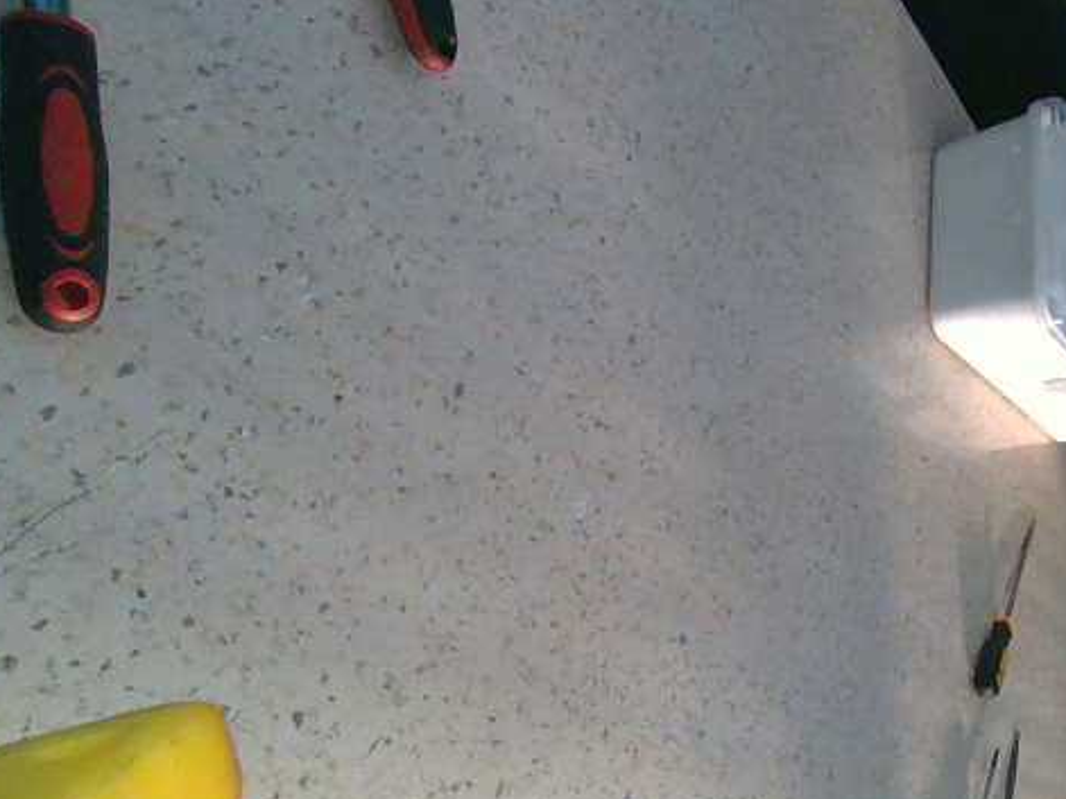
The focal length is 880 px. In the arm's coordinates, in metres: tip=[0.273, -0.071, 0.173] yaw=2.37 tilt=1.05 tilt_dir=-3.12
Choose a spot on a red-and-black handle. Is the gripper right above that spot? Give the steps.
Red-and-black handle: at (53, 143)
Where the gripper would land: (113, 670)
Gap right in the picture ≈ -0.030 m
Gap up in the picture ≈ 0.109 m
Picture right, in the arm's axes = (cos(yaw), sin(yaw)) = (cos(2.37), sin(2.37)) = (-0.717, 0.697)
Picture up, in the arm's axes = (-sin(yaw), cos(yaw)) = (-0.697, -0.717)
Move = gap right · picture right + gap up · picture up = -0.030 · (-0.717, 0.697) + 0.109 · (-0.697, -0.717) = (-0.054, -0.099) m
Target = tip + move = (0.273, -0.071) + (-0.054, -0.099) = (0.219, -0.170) m
Distance to move = √((-0.054)² + (-0.099)²) = 0.113 m
Lined up (within 0.02 m)? 0.113 ≥ 0.02, so no
